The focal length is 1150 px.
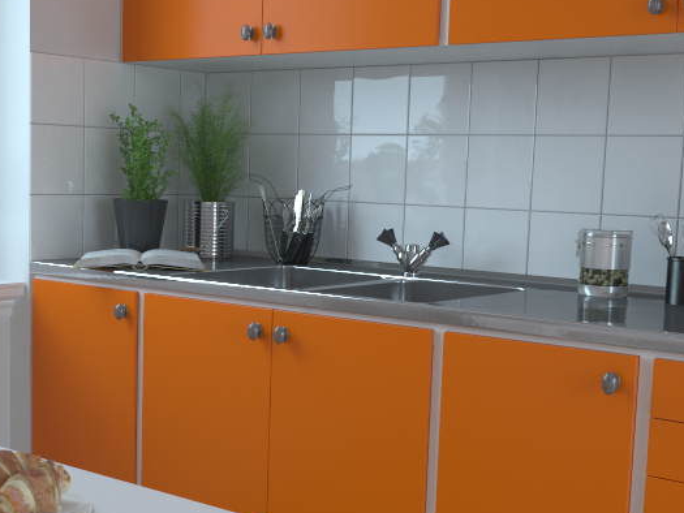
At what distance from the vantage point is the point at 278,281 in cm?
315

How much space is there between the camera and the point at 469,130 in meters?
3.01

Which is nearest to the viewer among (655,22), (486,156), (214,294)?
(655,22)

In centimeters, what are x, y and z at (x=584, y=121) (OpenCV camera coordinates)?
(58, -32, 283)

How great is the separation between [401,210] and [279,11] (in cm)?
63

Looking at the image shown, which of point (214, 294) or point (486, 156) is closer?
point (214, 294)

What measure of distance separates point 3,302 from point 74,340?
266 mm

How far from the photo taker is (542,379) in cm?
217

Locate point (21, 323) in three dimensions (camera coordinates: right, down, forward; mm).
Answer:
(-870, 182, 3088)

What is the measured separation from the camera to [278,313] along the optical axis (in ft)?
8.35

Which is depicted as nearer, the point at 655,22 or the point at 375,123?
the point at 655,22

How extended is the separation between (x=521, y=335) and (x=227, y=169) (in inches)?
53.4

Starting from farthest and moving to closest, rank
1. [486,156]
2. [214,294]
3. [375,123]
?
1. [375,123]
2. [486,156]
3. [214,294]

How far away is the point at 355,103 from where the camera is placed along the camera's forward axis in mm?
3224

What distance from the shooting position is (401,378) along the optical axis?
2.35 m

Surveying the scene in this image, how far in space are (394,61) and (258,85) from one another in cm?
53

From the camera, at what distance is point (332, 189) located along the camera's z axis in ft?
10.8

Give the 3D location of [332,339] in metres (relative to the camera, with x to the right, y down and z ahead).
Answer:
(-0.02, 0.18, 2.46)

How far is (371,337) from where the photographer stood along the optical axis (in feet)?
7.86

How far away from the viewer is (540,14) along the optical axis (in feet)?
8.17

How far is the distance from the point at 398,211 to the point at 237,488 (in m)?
0.92

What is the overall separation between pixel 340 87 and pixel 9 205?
0.97 meters
